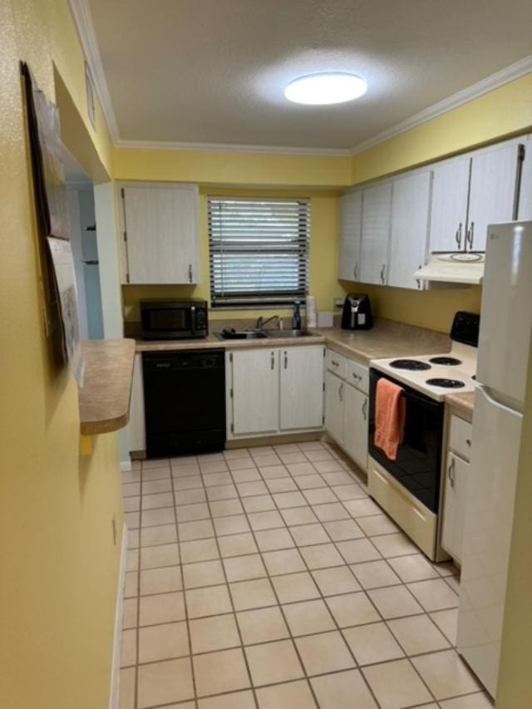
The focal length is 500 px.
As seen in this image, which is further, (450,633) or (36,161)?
(450,633)

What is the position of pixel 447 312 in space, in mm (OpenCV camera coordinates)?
(1321, -302, 3646)

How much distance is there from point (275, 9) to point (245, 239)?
9.25 ft

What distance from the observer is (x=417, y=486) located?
2.76 meters

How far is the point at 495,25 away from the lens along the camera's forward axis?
1.95 meters

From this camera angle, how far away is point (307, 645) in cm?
215

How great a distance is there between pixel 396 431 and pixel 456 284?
108 cm

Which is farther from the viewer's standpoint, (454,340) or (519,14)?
(454,340)

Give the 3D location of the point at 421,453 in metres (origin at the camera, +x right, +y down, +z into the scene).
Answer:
(0.84, 0.53, 2.71)

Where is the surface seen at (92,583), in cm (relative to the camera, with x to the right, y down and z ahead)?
(-54, 72, 157)

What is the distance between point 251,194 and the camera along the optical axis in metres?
4.56

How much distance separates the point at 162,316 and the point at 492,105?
2.68 meters

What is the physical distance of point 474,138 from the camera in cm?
273

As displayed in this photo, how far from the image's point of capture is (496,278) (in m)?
1.90

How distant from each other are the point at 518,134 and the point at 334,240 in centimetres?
243

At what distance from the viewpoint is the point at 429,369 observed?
3.03 meters

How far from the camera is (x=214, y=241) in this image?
14.9ft

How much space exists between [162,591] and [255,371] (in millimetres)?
2001

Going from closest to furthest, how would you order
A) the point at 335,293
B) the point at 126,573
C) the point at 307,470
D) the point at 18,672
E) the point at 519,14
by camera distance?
the point at 18,672 → the point at 519,14 → the point at 126,573 → the point at 307,470 → the point at 335,293

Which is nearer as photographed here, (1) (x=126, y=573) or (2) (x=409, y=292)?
(1) (x=126, y=573)

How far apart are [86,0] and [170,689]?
254 cm

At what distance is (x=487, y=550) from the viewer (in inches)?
74.4

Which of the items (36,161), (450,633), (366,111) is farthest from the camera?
(366,111)
